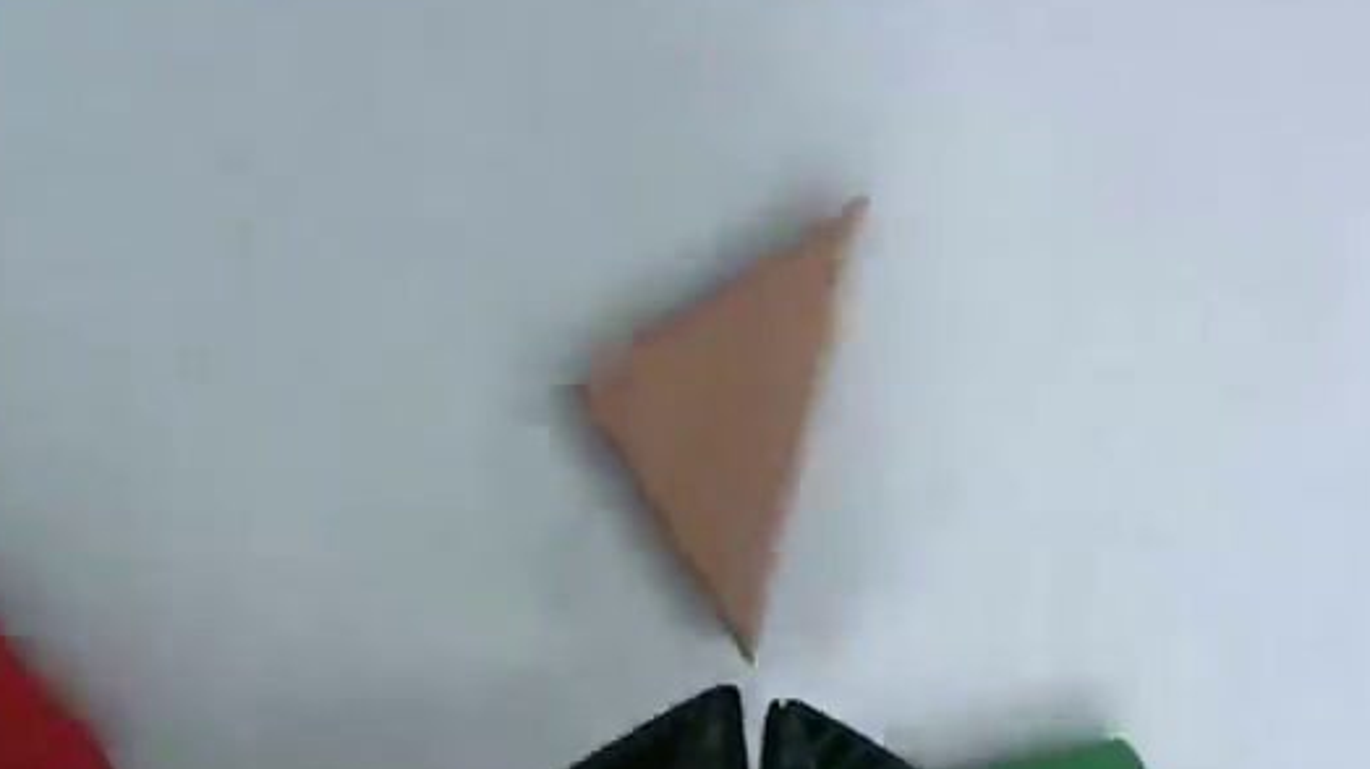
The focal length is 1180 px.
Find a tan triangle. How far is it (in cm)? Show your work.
Pixel: (738, 409)
Endpoints: (588, 373), (806, 428)
Apparent span = sqrt((806 - 588)^2 + (428 - 373)^2) = 225 px
Real span: about 2.4 cm
Depth = focal length * real span / apparent span = 1180 * 2.4 / 225 = 12.6 cm
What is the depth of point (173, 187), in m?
0.120
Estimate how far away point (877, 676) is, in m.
0.135
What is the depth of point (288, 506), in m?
0.128
